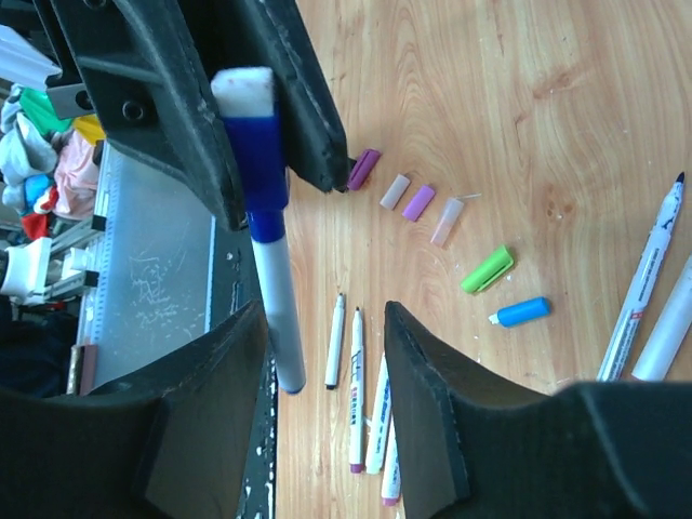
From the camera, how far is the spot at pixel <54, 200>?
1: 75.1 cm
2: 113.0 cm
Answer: 2: 113.0 cm
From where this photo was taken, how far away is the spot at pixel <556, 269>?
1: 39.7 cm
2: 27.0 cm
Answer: 2: 27.0 cm
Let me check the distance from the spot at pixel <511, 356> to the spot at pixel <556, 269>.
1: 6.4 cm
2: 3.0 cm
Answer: 1: 6.4 cm
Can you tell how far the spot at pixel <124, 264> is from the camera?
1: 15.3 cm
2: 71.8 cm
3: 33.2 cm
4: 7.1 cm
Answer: 2: 71.8 cm
